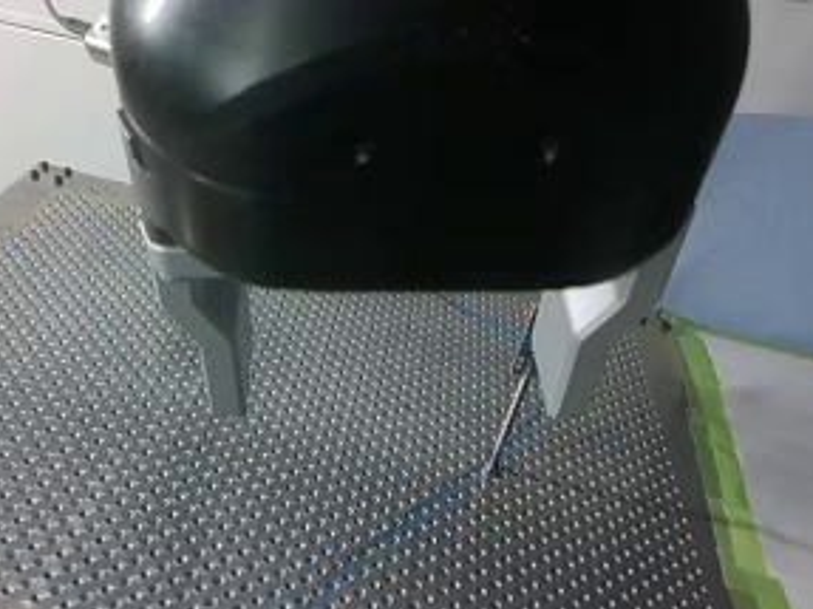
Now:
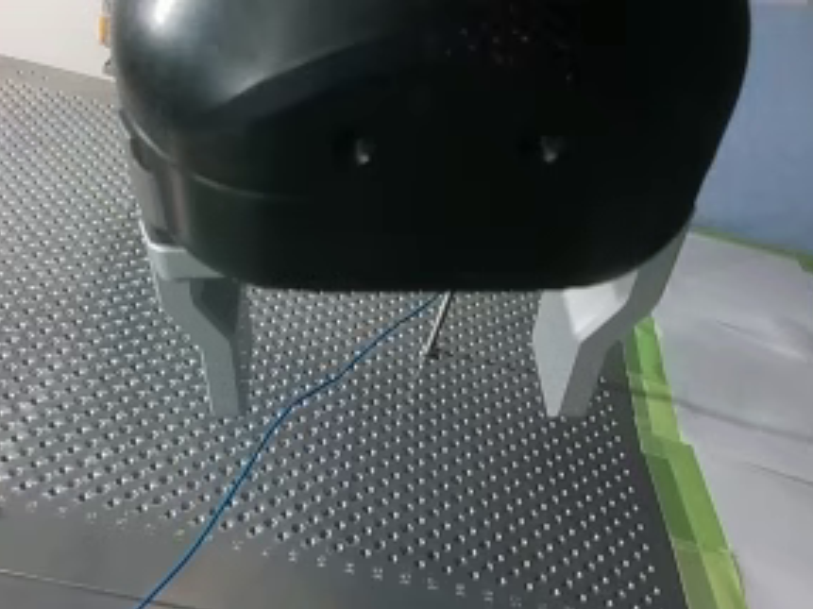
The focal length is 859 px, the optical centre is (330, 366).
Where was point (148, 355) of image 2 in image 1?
[201, 468]
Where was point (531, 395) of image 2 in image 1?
[602, 519]
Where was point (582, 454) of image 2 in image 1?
[660, 587]
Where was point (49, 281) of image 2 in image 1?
[107, 391]
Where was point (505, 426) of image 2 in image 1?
[575, 553]
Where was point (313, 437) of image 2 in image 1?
[367, 559]
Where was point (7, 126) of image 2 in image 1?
[77, 238]
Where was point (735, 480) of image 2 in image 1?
out of view
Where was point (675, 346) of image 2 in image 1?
[757, 469]
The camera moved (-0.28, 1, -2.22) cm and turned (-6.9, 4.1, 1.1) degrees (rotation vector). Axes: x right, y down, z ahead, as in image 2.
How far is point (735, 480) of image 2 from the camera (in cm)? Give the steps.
Match in image 1: out of view, so can't triangulate
Estimated depth ≈ 76.1 cm
